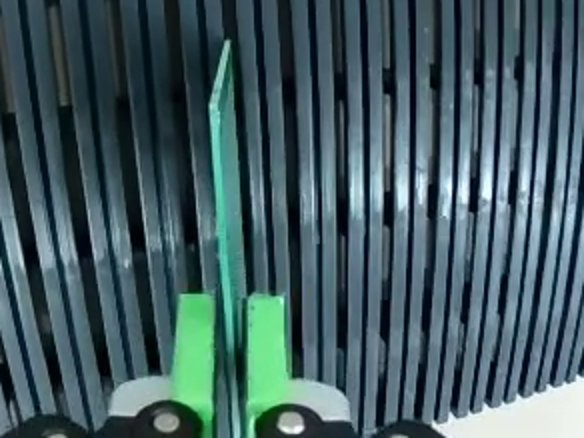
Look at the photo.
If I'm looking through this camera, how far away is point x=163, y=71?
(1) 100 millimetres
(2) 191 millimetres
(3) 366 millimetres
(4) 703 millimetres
2

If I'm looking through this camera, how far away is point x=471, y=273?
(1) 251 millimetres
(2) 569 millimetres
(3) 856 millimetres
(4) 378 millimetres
1

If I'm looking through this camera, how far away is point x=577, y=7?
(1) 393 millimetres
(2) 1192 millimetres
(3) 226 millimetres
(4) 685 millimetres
3

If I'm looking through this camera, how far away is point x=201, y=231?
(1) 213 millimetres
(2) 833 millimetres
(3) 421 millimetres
1

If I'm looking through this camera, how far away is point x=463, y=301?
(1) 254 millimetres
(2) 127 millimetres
1

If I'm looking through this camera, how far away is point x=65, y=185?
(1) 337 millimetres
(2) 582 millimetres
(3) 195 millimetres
3

